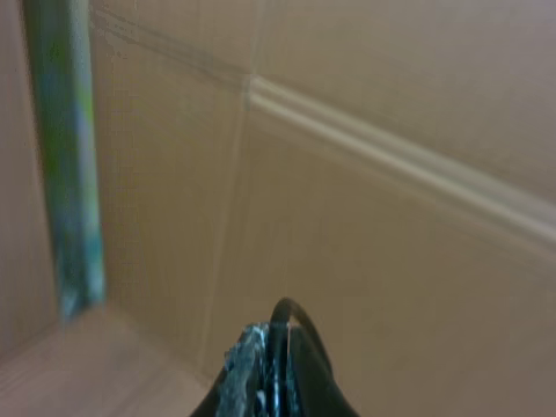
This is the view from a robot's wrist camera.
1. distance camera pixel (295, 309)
Roughly 384 mm
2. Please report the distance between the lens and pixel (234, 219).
Roughly 383 mm
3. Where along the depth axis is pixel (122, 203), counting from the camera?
Roughly 489 mm
